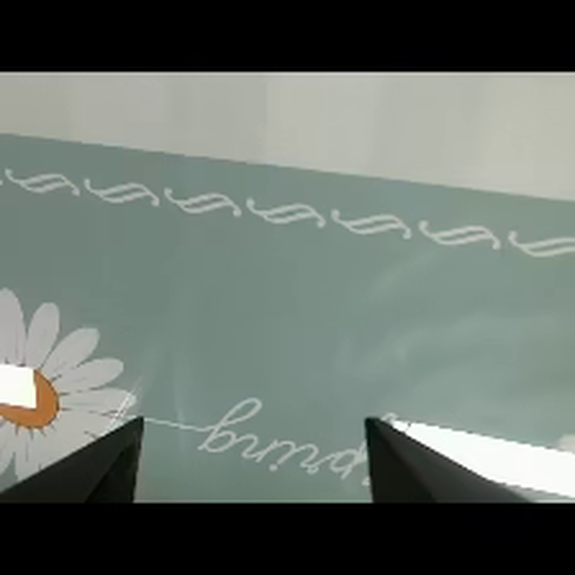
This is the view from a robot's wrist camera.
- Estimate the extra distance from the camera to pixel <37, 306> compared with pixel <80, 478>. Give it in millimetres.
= 149
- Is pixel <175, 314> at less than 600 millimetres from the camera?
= yes
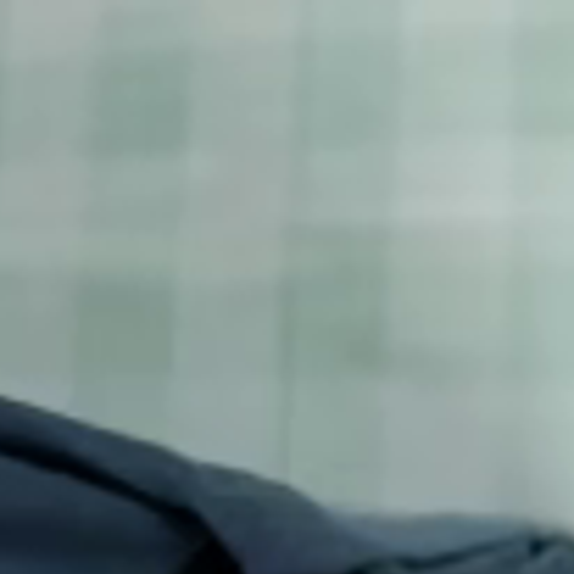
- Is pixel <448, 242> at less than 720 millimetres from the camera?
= yes
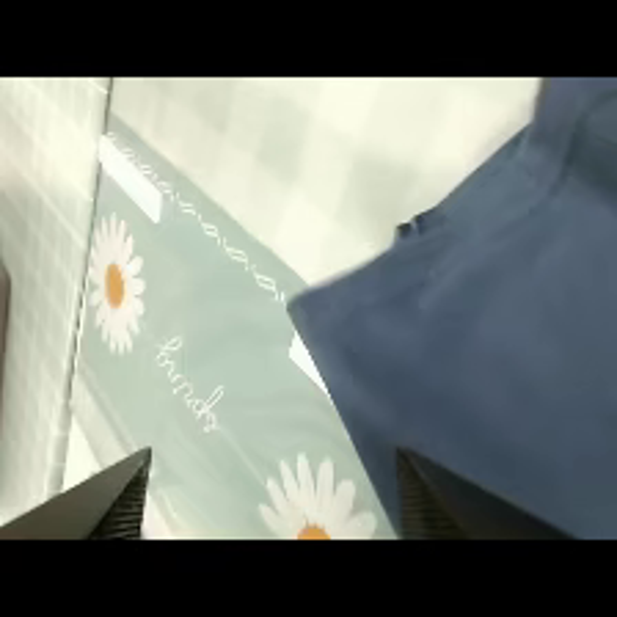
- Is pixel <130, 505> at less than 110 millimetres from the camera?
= no
